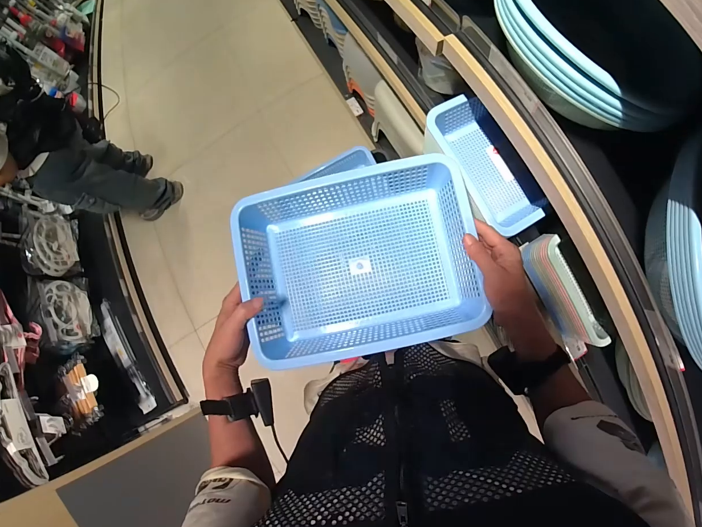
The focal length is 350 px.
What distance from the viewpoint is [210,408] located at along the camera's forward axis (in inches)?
17.13

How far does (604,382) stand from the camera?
61.1 centimetres

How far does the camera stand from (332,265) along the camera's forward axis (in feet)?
1.716

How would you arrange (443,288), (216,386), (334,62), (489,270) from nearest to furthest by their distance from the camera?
(489,270)
(216,386)
(443,288)
(334,62)

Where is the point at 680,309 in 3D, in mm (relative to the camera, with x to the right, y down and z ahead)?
(302, 49, 216)

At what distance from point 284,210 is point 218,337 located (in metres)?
0.205

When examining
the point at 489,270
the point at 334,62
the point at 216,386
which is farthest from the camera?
the point at 334,62

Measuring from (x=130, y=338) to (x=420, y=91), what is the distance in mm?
1689

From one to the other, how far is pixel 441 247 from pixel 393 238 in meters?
0.071

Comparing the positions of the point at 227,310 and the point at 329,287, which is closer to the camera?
the point at 227,310

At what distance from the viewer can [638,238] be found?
1.036 feet

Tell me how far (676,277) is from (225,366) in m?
0.550

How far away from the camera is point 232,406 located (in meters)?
0.447

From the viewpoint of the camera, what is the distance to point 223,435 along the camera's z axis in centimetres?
42.6

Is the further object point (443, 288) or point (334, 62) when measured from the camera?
point (334, 62)

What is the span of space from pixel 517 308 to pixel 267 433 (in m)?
0.402

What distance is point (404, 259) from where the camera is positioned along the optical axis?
0.513 m

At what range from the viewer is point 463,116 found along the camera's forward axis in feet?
1.791

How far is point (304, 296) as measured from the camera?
1.728ft

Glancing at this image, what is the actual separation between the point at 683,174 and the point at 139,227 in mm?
2133

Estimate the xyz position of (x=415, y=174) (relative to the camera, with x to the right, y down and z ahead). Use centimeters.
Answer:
(8.8, -12.5, 47.3)

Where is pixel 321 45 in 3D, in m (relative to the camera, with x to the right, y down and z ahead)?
(-0.181, -1.065, 1.491)
